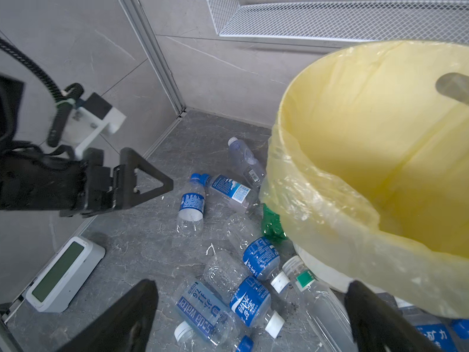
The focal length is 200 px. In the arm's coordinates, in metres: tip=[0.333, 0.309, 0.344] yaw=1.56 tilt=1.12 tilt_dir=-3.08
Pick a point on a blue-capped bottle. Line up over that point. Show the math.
Blue-capped bottle: at (192, 206)
Where the gripper would land: (273, 320)
Error right in the picture ~ -0.171 m
Error up in the picture ~ 0.207 m
Picture right, in the arm's axes = (cos(yaw), sin(yaw)) = (cos(1.56), sin(1.56)) = (0.011, 1.000)
Picture up, in the arm's axes = (-sin(yaw), cos(yaw)) = (-1.000, 0.011)
Move = error right * picture right + error up * picture up = -0.171 * (0.011, 1.000) + 0.207 * (-1.000, 0.011) = (-0.209, -0.169) m
Target = tip + move = (0.333, 0.309) + (-0.209, -0.169) = (0.124, 0.140) m
Distance to move = sqrt((-0.209)**2 + (-0.169)**2) = 0.269 m
Lined up before the move (within 0.02 m)? 0.269 >= 0.02, so no
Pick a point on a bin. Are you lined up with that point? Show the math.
Bin: at (403, 188)
Where the gripper would land: (273, 320)
Error right in the picture ~ 0.258 m
Error up in the picture ~ 0.184 m
Picture right, in the arm's axes = (cos(yaw), sin(yaw)) = (cos(1.56), sin(1.56)) = (0.011, 1.000)
Picture up, in the arm's axes = (-sin(yaw), cos(yaw)) = (-1.000, 0.011)
Move = error right * picture right + error up * picture up = 0.258 * (0.011, 1.000) + 0.184 * (-1.000, 0.011) = (-0.181, 0.260) m
Target = tip + move = (0.333, 0.309) + (-0.181, 0.260) = (0.152, 0.569) m
Distance to move = sqrt((-0.181)**2 + 0.260**2) = 0.317 m
Lined up (within 0.02 m)? 0.317 >= 0.02, so no
